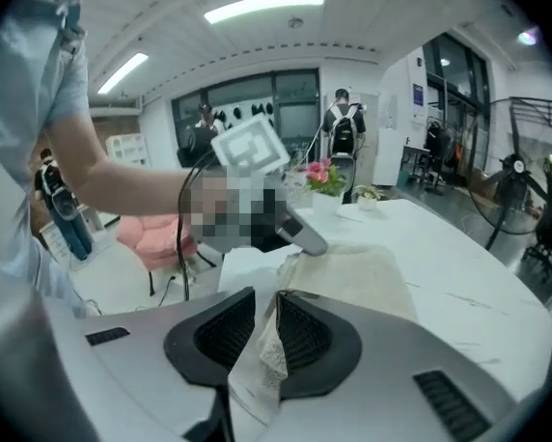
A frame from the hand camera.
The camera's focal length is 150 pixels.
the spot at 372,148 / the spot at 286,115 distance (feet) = 6.1
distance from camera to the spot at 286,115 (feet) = 8.8
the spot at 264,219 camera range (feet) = 0.5
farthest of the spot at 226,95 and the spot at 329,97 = spot at 226,95
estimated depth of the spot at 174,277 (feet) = 3.6
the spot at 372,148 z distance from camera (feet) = 7.0
